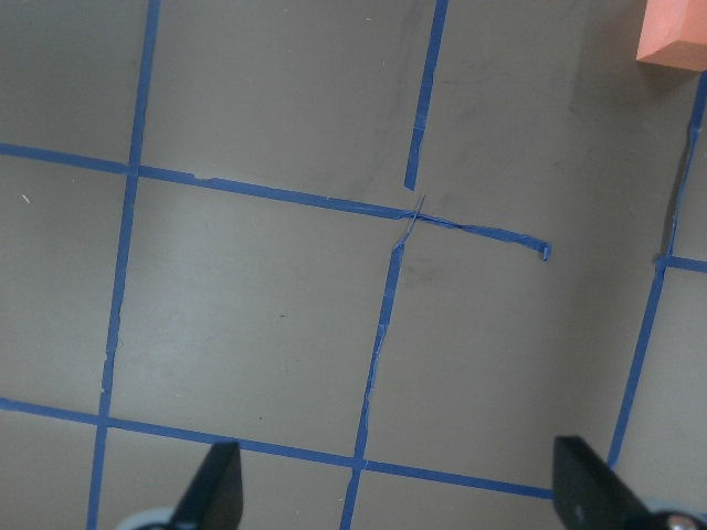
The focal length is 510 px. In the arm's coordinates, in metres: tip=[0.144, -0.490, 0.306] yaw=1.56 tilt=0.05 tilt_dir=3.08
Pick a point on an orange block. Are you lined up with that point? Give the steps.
Orange block: at (674, 35)
Spot straight below the gripper: (371, 310)
Gap right in the picture ≈ 0.233 m
Gap up in the picture ≈ 0.215 m
Picture right, in the arm's axes = (cos(yaw), sin(yaw)) = (cos(1.56), sin(1.56)) = (0.011, 1.000)
Picture up, in the arm's axes = (-sin(yaw), cos(yaw)) = (-1.000, 0.011)
Move = gap right × picture right + gap up × picture up = 0.233 × (0.011, 1.000) + 0.215 × (-1.000, 0.011) = (-0.212, 0.235) m
Target = tip + move = (0.144, -0.490) + (-0.212, 0.235) = (-0.068, -0.255) m
Length of the move = √((-0.212)² + 0.235²) = 0.316 m
Lined up (within 0.02 m)? 0.316 ≥ 0.02, so no
